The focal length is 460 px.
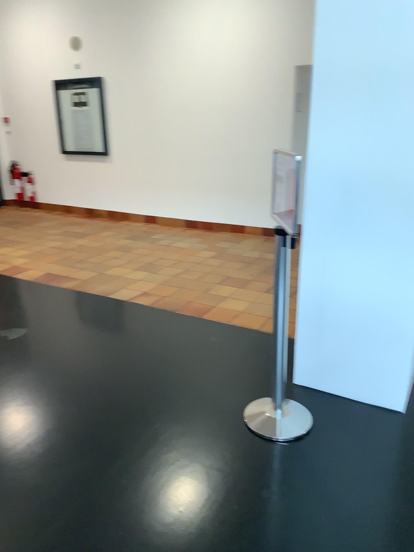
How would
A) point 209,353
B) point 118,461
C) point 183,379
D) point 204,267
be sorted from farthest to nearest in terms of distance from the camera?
point 204,267 > point 209,353 > point 183,379 > point 118,461

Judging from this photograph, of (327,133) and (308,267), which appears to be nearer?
(327,133)

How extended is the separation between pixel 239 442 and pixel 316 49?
6.36ft

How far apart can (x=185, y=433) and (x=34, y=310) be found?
206 centimetres

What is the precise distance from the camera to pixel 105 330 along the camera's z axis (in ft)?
11.4

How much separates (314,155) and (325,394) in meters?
1.35

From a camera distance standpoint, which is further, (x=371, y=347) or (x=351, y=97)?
(x=371, y=347)

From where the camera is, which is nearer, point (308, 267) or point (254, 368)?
point (308, 267)

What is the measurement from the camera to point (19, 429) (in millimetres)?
2350

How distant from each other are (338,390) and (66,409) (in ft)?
5.00

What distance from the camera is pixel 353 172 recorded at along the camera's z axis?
7.34 feet

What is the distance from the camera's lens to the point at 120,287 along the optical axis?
4348 millimetres

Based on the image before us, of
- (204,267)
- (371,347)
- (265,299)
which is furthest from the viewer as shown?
(204,267)

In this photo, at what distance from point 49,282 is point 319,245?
9.64 feet

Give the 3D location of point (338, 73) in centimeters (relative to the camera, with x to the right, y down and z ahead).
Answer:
(62, -92, 215)

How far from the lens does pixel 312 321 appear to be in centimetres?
258

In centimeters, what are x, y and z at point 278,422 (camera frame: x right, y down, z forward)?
(36, 77, 230)

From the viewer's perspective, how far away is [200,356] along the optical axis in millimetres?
3084

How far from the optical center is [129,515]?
72.0 inches

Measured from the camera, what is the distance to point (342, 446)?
221cm

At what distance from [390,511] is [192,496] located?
807 millimetres

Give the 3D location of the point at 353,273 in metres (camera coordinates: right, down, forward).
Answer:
(0.77, 0.02, 2.38)

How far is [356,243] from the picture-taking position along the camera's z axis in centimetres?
233
